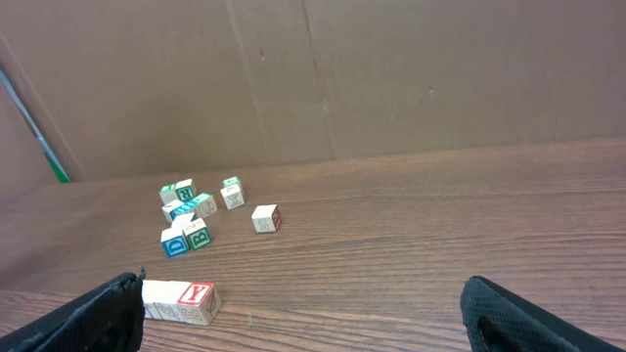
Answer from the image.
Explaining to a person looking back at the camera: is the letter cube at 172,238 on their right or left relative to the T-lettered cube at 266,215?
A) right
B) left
A
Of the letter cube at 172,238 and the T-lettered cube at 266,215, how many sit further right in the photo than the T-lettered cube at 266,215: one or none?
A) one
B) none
B
